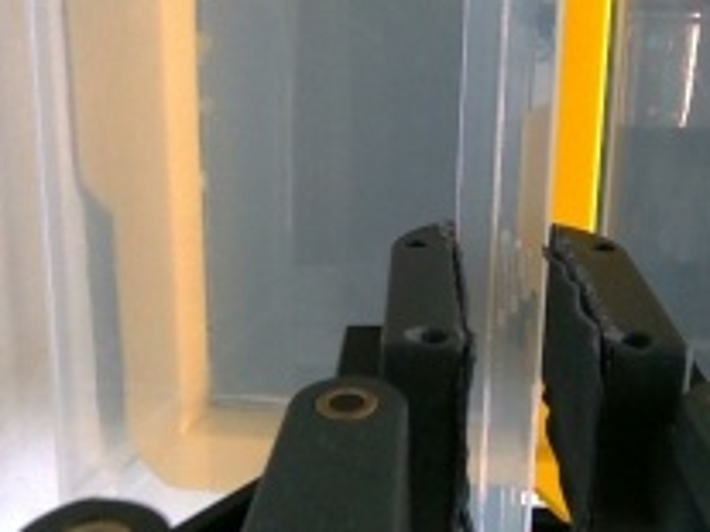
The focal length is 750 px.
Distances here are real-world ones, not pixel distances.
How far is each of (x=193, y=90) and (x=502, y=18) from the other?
10.7cm

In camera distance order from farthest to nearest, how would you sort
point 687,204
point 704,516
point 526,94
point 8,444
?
point 687,204, point 8,444, point 526,94, point 704,516

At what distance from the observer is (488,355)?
8.9 centimetres

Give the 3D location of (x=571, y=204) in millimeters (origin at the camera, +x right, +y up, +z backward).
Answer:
(49, 14, -163)

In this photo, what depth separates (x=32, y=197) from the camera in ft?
0.53

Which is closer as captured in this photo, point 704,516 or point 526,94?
point 704,516

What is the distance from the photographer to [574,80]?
0.516 ft

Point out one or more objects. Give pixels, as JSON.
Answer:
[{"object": "small transparent drawer", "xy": [269, 142]}]

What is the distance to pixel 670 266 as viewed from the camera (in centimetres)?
22.6

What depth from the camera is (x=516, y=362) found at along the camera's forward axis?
0.290 ft

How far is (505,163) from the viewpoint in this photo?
0.278ft

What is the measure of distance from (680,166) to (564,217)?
0.251 ft

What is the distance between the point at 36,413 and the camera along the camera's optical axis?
0.565ft

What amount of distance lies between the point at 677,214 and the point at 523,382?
15.7 cm

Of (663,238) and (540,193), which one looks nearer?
(540,193)

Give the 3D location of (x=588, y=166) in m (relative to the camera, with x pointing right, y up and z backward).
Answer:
(0.052, 0.022, -0.161)

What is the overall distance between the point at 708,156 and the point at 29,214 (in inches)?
7.21

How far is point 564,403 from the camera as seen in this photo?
8.4cm
